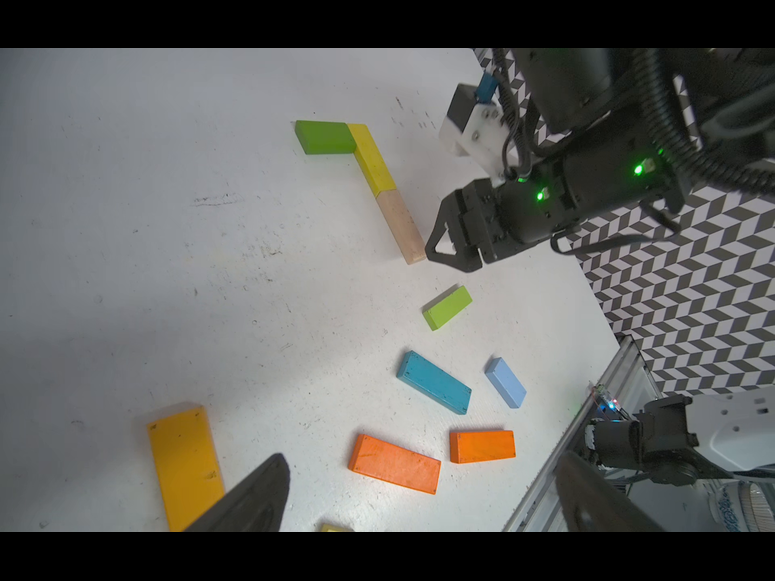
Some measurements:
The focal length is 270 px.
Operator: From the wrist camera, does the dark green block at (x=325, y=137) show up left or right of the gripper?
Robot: It's left for the dark green block at (x=325, y=137).
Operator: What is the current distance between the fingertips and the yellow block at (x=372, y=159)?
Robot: The fingertips are 338mm from the yellow block at (x=372, y=159).
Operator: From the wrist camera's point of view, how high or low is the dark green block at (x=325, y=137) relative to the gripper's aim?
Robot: 109mm up.
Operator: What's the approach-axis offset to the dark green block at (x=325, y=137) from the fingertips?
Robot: Approx. 300mm.
